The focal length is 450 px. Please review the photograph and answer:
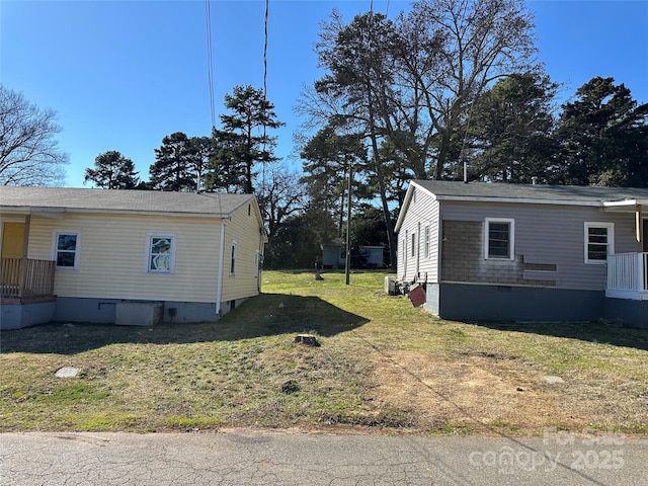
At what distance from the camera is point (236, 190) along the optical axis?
39.8 meters

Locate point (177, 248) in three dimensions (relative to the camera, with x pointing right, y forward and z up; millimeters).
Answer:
(-4343, 13234, -165)

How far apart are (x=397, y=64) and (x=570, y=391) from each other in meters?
26.7

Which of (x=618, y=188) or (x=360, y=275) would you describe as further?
(x=360, y=275)

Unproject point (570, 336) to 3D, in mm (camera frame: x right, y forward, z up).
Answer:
(6192, 11195, -2352)

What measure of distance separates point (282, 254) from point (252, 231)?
20.3 m

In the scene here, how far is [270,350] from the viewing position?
9.01 m

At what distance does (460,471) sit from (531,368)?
466cm

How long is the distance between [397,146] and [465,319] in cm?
1956

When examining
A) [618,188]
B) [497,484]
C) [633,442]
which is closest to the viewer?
[497,484]

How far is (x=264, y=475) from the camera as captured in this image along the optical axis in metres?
3.98

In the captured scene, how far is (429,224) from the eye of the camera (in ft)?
50.1

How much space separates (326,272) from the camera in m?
31.1

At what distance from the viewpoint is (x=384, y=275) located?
2691 centimetres

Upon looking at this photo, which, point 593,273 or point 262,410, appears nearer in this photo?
point 262,410

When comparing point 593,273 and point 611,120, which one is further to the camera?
point 611,120

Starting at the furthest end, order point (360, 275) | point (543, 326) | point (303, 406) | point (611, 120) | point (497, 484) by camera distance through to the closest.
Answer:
point (611, 120)
point (360, 275)
point (543, 326)
point (303, 406)
point (497, 484)

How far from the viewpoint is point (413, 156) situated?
30.3 metres

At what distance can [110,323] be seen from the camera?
12867 mm

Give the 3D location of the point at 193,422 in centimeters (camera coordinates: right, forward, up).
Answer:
(-158, 541, -218)

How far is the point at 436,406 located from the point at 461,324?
7.04 metres

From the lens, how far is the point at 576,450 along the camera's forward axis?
4.67m

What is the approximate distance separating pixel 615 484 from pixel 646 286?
10.4m
